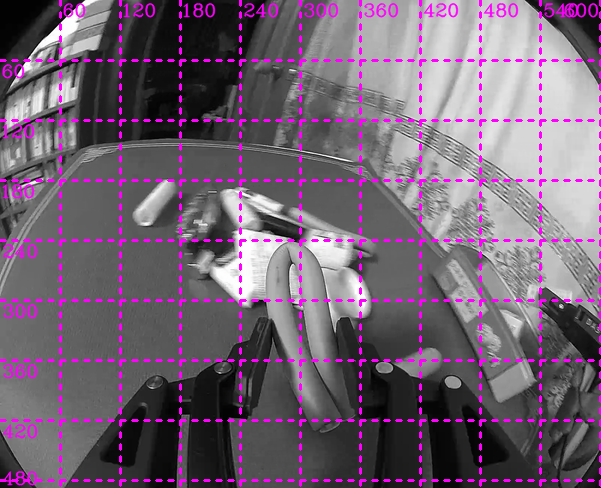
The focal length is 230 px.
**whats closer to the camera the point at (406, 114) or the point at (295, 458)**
the point at (295, 458)

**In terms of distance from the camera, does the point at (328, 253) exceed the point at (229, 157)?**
no

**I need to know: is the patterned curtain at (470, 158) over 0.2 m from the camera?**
yes

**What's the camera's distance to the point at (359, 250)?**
0.286 m

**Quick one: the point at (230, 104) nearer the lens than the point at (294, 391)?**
no

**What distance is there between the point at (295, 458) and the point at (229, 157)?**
0.474 m

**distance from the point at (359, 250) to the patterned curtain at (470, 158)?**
0.346 m

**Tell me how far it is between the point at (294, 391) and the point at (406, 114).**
0.597 m

